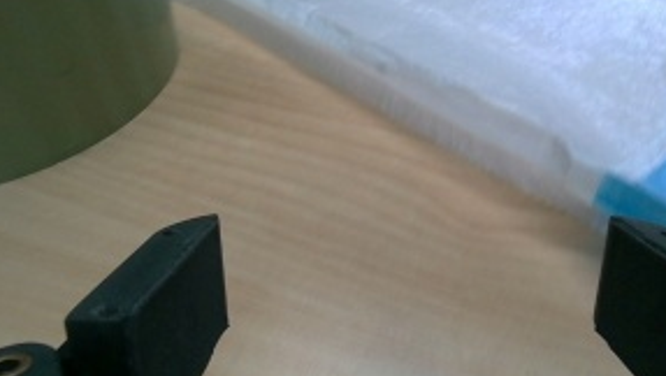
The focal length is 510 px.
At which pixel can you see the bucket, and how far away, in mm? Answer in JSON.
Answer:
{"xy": [1, 52], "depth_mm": 171}

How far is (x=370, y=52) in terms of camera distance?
0.783 ft

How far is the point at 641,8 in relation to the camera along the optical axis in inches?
10.14

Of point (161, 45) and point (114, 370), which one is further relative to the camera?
point (161, 45)

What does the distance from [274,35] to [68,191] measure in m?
0.123

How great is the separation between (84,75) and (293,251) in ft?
0.347

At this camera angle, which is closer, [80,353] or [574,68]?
[80,353]

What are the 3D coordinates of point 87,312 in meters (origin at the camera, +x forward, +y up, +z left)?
(0.066, -0.016, 0.032)

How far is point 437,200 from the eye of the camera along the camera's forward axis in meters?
0.173

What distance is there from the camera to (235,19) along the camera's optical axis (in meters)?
0.274

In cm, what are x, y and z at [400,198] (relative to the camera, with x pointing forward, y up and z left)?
(17.5, -0.4, -2.4)

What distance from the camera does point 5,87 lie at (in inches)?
6.95

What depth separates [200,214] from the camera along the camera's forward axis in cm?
17.7

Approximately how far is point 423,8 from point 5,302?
23.0cm

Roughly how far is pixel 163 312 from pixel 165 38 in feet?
0.616

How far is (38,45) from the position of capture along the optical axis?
0.178 metres

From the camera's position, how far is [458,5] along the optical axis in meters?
0.273

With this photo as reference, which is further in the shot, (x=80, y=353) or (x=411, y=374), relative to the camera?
(x=411, y=374)

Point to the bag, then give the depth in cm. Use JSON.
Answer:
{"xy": [525, 66], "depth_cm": 22.6}
